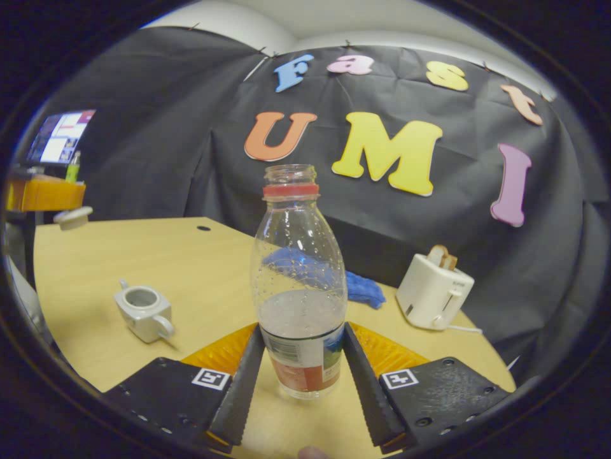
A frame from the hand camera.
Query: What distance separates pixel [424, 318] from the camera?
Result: It's 36 centimeters away.
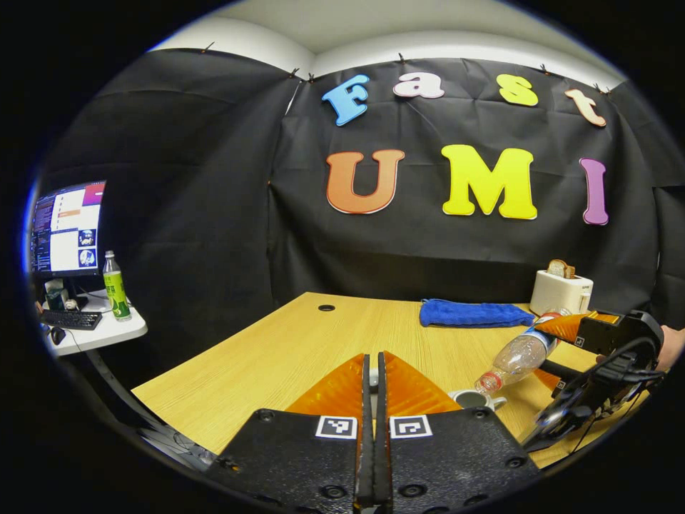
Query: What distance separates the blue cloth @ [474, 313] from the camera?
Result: It's 52 centimeters away.
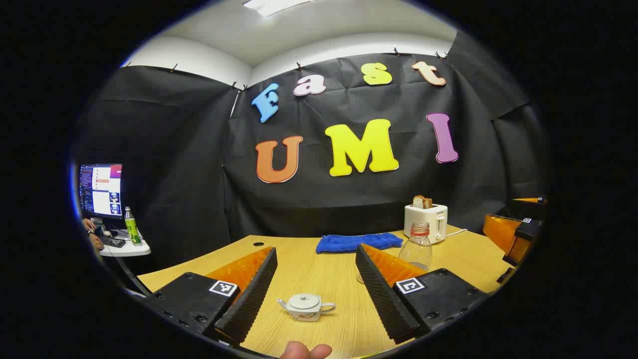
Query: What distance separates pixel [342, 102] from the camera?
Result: It's 78 centimeters away.
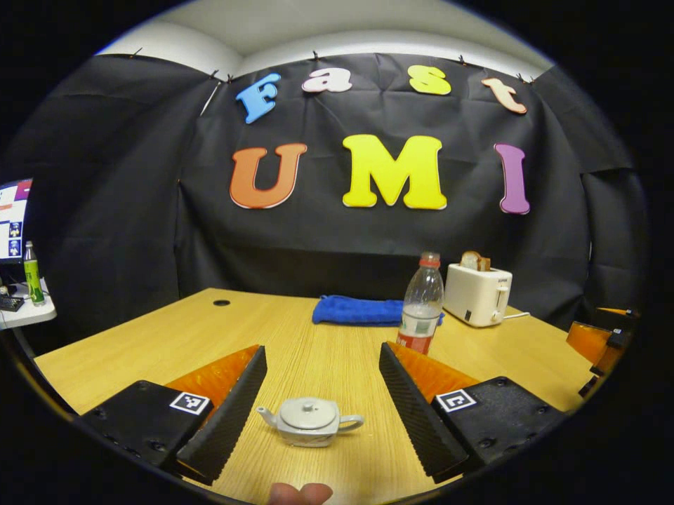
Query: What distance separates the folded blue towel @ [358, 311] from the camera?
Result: It's 53 centimeters away.
